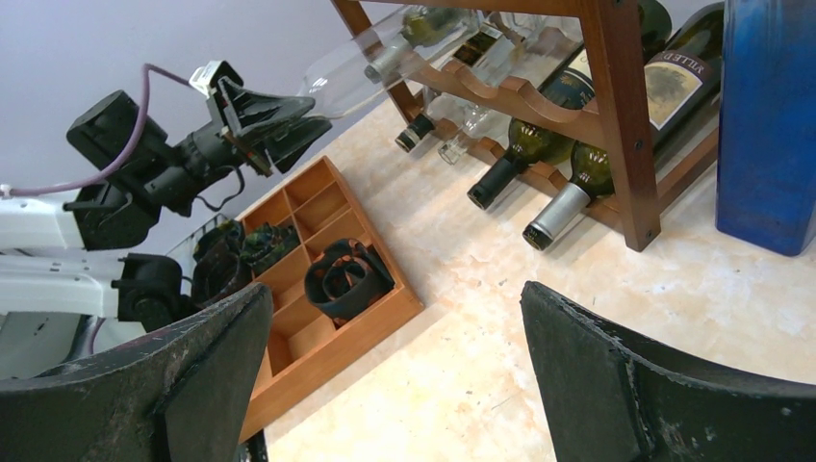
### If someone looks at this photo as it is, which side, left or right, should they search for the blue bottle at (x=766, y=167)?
Right

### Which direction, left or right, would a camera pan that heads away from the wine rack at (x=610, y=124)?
Left

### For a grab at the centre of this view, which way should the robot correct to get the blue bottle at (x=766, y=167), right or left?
Right

